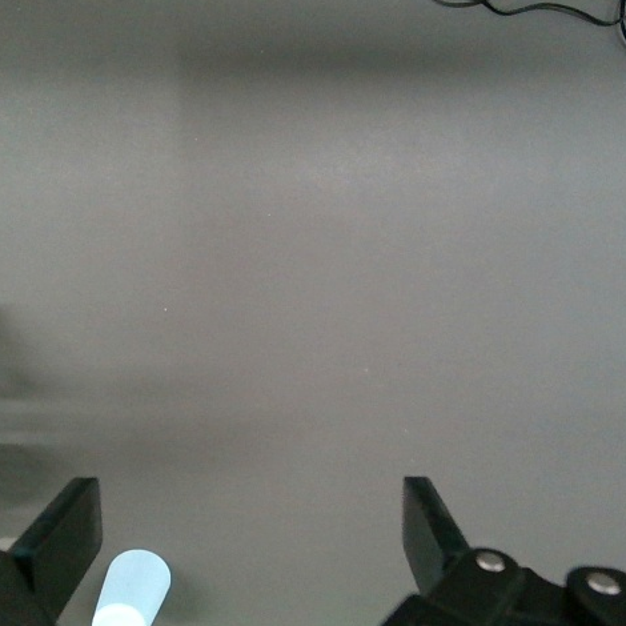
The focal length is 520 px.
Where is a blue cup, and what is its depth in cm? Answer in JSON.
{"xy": [132, 590], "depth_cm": 55.2}
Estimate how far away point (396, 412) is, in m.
0.59
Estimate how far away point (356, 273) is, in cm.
56.1
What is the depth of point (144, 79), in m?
0.53
